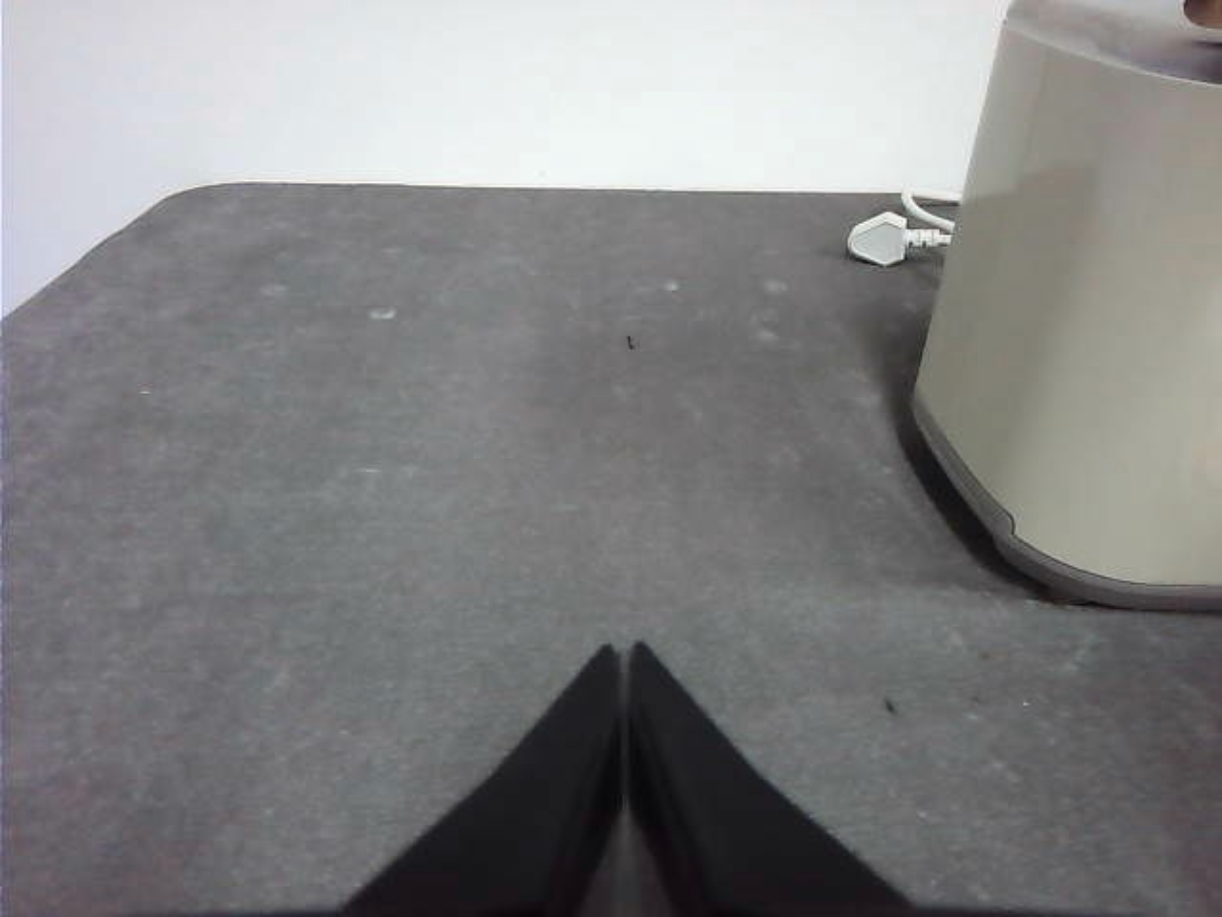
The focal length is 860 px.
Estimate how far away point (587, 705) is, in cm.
10.2
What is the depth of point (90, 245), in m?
0.710
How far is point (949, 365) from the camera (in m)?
0.341
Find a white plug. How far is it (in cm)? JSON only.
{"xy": [881, 239], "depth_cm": 58.4}
